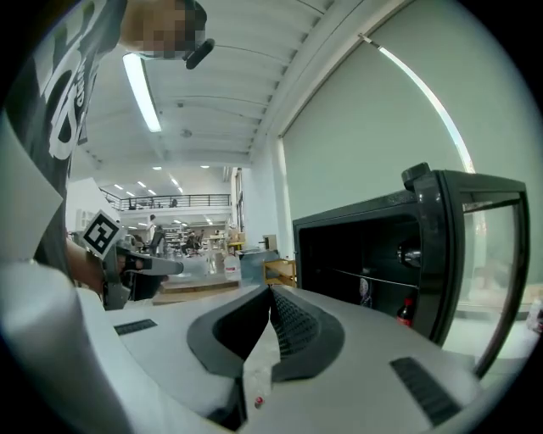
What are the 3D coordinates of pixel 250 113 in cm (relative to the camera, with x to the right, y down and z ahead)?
(-33.7, -176.6, 177.2)

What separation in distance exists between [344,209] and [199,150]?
3.197 meters

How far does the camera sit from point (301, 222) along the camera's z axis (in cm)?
38.7

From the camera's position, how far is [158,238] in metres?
2.482

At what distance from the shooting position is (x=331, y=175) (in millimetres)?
1112

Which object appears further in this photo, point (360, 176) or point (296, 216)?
point (296, 216)

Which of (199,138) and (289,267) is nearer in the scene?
(289,267)

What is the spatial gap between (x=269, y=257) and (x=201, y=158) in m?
2.539

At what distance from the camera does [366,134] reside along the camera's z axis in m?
0.737

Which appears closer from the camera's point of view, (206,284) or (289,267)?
(289,267)

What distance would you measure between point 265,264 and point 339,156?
1358 millimetres

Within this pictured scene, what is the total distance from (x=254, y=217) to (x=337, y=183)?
202.3cm

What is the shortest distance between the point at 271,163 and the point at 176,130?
1.869 meters

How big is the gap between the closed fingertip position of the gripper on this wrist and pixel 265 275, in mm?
1562

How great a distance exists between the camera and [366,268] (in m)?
0.451

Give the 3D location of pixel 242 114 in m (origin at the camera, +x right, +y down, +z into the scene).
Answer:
(-0.477, -1.748, 1.760)

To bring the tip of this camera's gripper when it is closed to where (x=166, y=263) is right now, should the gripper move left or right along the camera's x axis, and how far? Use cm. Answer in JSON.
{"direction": "left", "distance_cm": 18.4}

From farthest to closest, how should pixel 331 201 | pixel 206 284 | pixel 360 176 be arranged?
pixel 206 284 > pixel 331 201 > pixel 360 176

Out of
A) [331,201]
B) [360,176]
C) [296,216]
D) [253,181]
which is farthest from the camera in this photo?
[253,181]

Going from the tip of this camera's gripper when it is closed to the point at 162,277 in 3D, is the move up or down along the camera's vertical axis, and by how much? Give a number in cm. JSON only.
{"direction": "down", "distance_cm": 6.4}

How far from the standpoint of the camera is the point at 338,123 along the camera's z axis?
946 mm

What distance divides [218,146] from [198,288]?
286.2 centimetres

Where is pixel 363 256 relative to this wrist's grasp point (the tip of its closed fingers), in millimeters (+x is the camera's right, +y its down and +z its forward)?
(404, 108, 363)

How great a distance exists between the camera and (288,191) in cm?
184.1

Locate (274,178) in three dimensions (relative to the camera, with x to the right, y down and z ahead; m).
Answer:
(0.052, -0.594, 1.832)

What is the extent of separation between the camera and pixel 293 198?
5.708ft

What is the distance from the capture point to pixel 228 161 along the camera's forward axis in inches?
107.23
